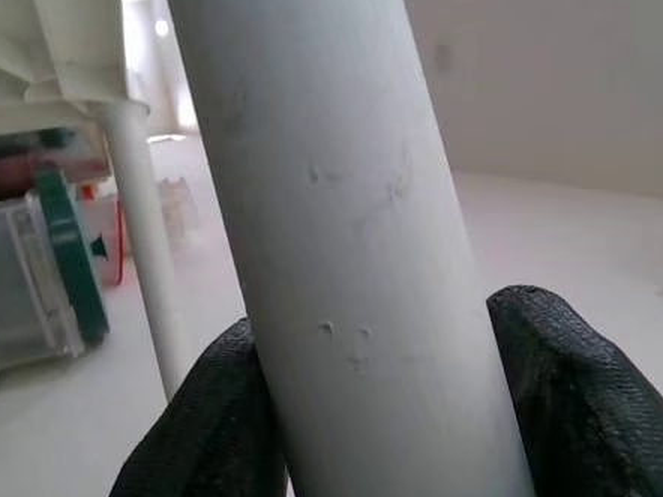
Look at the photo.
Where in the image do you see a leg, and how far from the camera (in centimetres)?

(342, 277), 6.6 cm

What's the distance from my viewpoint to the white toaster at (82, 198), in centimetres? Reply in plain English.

No white toaster in view, so I can't say.

